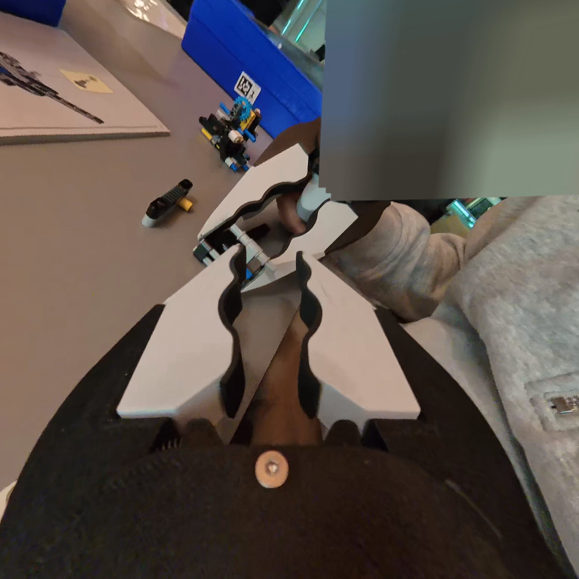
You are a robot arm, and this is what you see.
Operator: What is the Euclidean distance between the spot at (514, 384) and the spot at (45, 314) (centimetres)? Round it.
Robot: 22 centimeters
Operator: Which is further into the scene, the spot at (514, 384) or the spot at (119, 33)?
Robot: the spot at (119, 33)
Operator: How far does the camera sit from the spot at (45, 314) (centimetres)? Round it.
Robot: 11 centimeters
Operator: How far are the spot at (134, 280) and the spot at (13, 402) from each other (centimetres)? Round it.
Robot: 7 centimeters
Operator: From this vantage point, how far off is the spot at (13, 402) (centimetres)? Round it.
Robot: 9 centimeters
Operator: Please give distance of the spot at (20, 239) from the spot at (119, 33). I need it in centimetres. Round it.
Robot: 36 centimeters
